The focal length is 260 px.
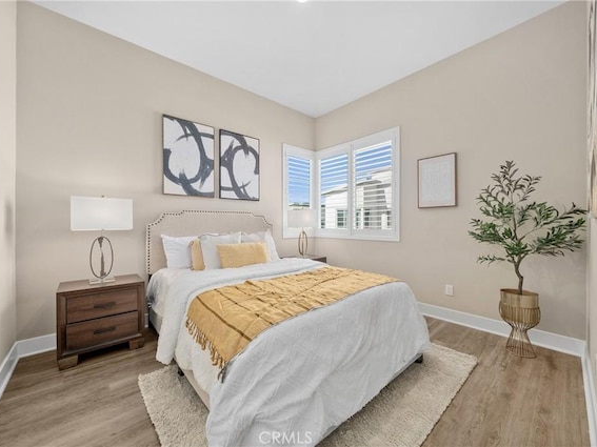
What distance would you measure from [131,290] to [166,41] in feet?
8.69

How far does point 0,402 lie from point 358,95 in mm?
4898

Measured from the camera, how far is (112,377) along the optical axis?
77.4 inches

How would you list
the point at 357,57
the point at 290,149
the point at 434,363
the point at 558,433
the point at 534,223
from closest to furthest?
1. the point at 558,433
2. the point at 434,363
3. the point at 534,223
4. the point at 357,57
5. the point at 290,149

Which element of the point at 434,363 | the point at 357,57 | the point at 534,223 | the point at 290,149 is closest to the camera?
the point at 434,363

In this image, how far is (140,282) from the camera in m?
2.40

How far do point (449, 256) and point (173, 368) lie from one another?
3139 mm

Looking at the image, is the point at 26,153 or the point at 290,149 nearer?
the point at 26,153

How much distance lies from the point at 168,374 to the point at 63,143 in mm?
2359

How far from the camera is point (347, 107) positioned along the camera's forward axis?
4.35 metres

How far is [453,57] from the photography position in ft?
10.5

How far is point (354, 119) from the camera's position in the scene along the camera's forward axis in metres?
4.25

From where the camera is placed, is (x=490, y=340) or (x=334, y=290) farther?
(x=490, y=340)

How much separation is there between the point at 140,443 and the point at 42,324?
1804mm

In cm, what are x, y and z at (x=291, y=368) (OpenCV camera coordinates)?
(-4, 72, 130)

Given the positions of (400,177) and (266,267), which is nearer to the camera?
(266,267)

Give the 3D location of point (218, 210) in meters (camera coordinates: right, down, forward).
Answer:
(-1.09, -0.17, 3.53)

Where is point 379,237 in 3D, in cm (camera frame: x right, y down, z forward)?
(117, 20, 392)

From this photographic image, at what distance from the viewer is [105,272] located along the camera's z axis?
262 centimetres

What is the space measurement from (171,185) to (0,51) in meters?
1.64

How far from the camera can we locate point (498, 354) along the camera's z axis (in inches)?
96.4

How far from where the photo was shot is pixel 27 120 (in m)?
2.26

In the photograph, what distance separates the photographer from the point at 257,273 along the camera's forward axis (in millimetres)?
2409
